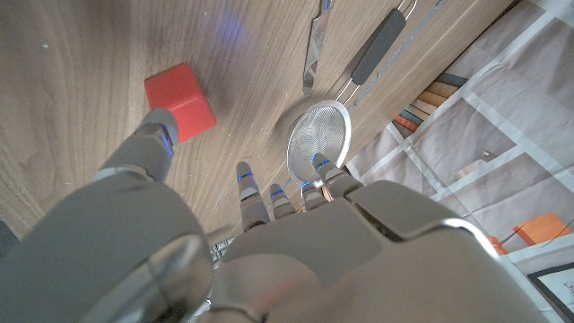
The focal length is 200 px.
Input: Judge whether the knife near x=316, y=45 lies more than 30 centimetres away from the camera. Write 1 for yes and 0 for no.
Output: 0
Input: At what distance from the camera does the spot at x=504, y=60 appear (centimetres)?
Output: 39.9 centimetres
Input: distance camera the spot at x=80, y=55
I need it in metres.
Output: 0.142 metres
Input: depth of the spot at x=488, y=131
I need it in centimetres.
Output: 42.6 centimetres
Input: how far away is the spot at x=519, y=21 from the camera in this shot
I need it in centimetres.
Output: 37.4 centimetres
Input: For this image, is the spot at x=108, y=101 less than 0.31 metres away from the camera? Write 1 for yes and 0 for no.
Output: 1
